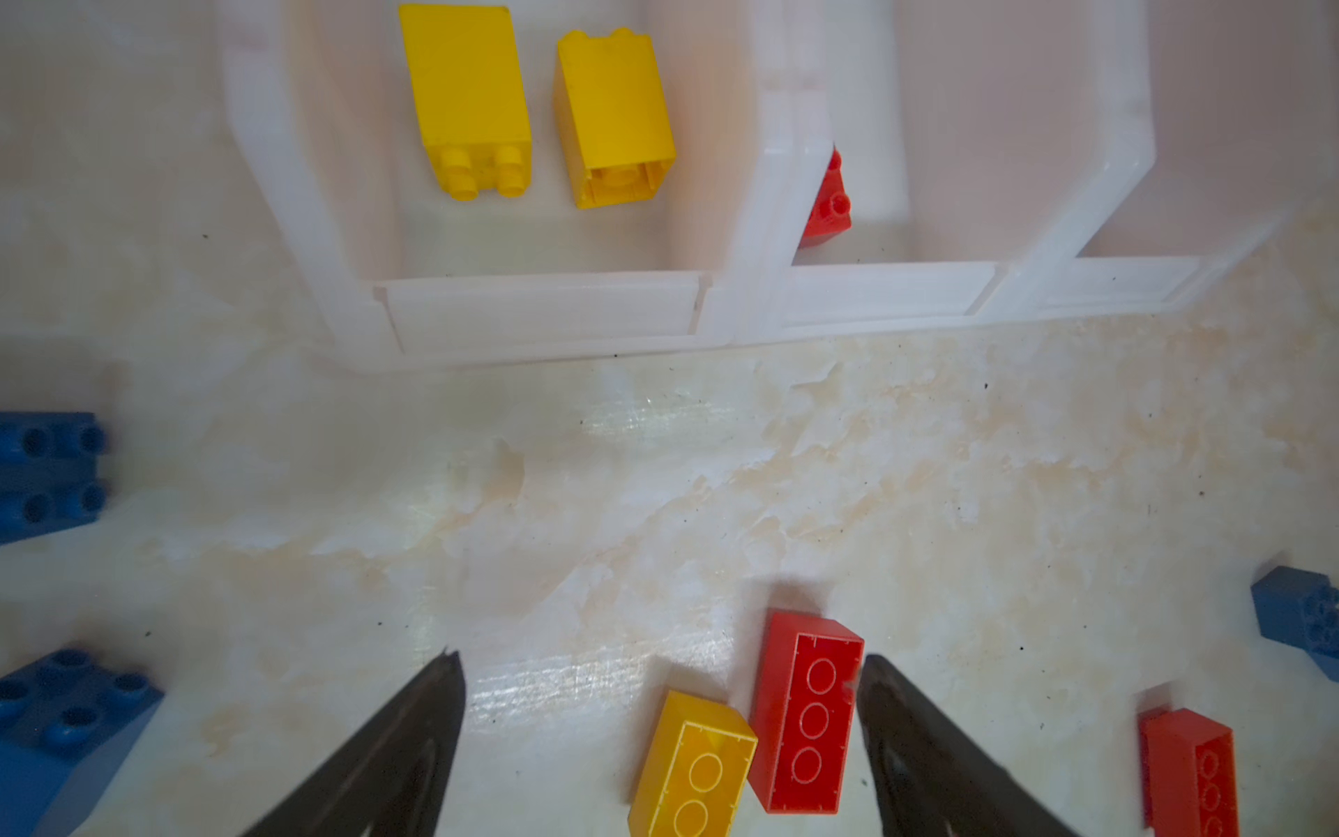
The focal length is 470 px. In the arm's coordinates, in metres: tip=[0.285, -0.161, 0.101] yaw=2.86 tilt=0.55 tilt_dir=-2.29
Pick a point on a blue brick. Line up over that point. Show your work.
Blue brick: at (104, 710)
Going straight down, the gripper lands at: (596, 556)
Gap right in the image: about -0.139 m
Gap up in the image: about -0.026 m
Image right, in the arm's axes = (cos(yaw), sin(yaw)) = (cos(2.86), sin(2.86)) = (-0.961, 0.278)
Image up, in the arm's axes = (-sin(yaw), cos(yaw)) = (-0.278, -0.961)
Move = gap right * image right + gap up * image up = -0.139 * (-0.961, 0.278) + (-0.026) * (-0.278, -0.961) = (0.141, -0.014) m
Goal = tip + move = (0.285, -0.161) + (0.141, -0.014) = (0.426, -0.175) m
Distance to move = sqrt(0.141^2 + (-0.014)^2) = 0.142 m
Lined up before moving (within 0.02 m)? 0.142 >= 0.02, so no
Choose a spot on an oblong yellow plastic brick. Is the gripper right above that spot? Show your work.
Oblong yellow plastic brick: at (694, 771)
Going straight down, the gripper lands at: (596, 556)
Gap right in the image: about 0.034 m
Gap up in the image: about -0.071 m
Image right, in the arm's axes = (cos(yaw), sin(yaw)) = (cos(2.86), sin(2.86)) = (-0.961, 0.278)
Image up, in the arm's axes = (-sin(yaw), cos(yaw)) = (-0.278, -0.961)
Move = gap right * image right + gap up * image up = 0.034 * (-0.961, 0.278) + (-0.071) * (-0.278, -0.961) = (-0.013, 0.078) m
Goal = tip + move = (0.285, -0.161) + (-0.013, 0.078) = (0.272, -0.083) m
Distance to move = sqrt((-0.013)^2 + 0.078^2) = 0.079 m
Lined up (within 0.02 m)? 0.079 >= 0.02, so no
